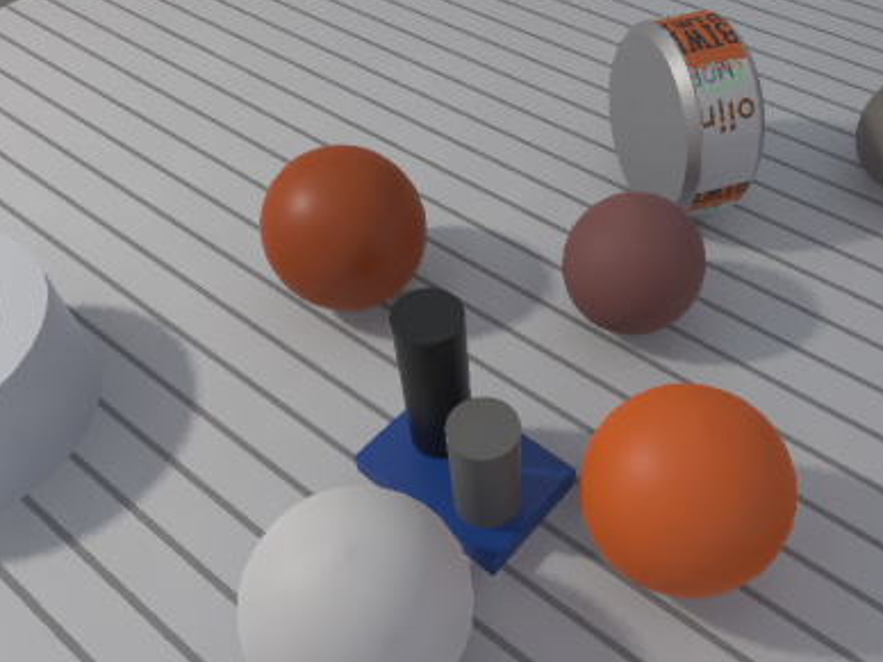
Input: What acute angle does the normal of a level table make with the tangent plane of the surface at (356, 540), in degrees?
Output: 81 degrees
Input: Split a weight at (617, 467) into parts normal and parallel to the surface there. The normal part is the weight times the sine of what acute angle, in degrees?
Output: 41 degrees
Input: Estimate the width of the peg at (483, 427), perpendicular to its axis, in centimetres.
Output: 2.3 cm
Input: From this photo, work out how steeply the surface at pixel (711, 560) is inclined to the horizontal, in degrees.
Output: 67 degrees
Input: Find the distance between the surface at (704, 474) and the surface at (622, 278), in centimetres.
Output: 9.8 cm
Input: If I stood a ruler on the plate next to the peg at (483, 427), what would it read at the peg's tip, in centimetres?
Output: 4.4 cm
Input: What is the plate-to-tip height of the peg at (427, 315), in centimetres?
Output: 6.4 cm
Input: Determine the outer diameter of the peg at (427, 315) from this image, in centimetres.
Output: 2.3 cm
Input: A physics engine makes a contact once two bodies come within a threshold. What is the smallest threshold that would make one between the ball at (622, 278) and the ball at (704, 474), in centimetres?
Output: 4.3 cm
